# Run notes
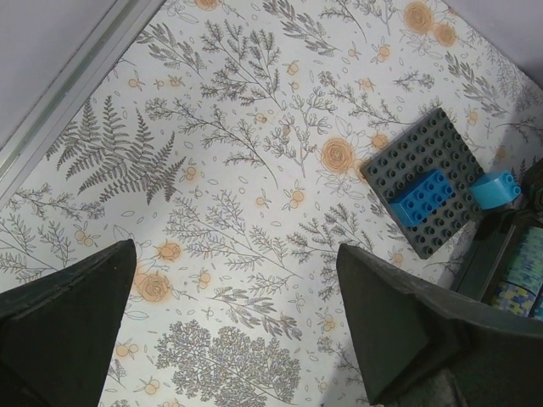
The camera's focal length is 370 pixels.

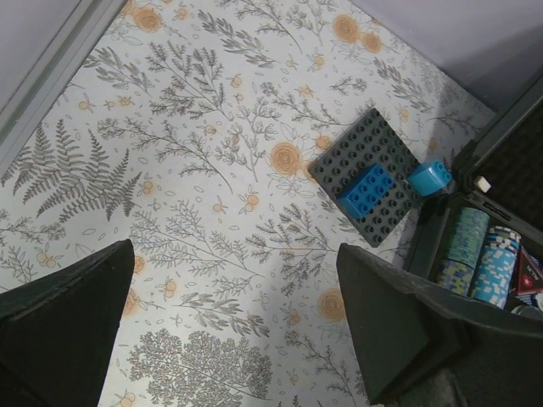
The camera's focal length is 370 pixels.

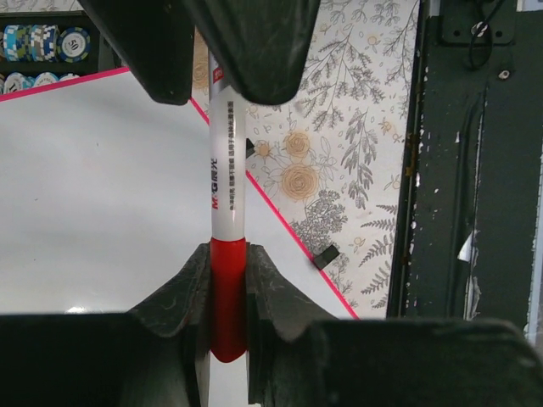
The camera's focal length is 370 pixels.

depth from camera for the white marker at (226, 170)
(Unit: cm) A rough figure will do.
It's roughly 10 cm from the lens.

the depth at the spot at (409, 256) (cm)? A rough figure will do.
Around 41 cm.

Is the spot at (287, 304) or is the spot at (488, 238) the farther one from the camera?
That's the spot at (488, 238).

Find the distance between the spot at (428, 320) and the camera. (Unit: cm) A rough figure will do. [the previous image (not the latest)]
8 cm.

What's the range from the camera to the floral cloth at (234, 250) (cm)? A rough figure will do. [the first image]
It's roughly 38 cm from the lens.

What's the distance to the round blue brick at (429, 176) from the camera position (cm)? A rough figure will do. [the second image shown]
It's about 47 cm away.

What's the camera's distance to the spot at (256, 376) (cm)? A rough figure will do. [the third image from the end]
About 38 cm.

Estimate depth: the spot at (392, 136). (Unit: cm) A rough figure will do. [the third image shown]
Roughly 41 cm from the viewpoint.

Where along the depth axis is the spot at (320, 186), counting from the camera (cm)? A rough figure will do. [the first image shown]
I'd estimate 41 cm.

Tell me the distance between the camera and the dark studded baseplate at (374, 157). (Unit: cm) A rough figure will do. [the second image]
It's about 47 cm away.

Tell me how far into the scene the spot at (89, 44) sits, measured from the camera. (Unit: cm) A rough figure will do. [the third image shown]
I'd say 38 cm.

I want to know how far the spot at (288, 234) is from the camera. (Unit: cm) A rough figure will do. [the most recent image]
Depth: 38 cm.

